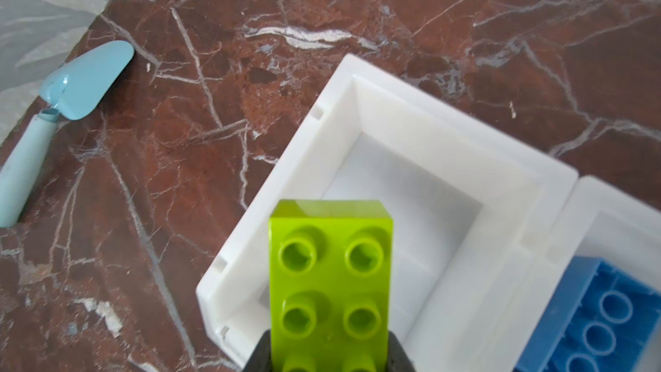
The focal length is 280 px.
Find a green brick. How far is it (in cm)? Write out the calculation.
Location: (331, 276)
Endpoints: (271, 315), (388, 315)
Span in pixels = 388 - 271 = 117 px
Actual span ≈ 3.0 cm
Distance from the camera = focal length * actual span / span in pixels = 280 * 3.0 / 117 = 7.2 cm
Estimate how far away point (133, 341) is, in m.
0.23
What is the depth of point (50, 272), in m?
0.26
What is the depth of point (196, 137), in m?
0.25
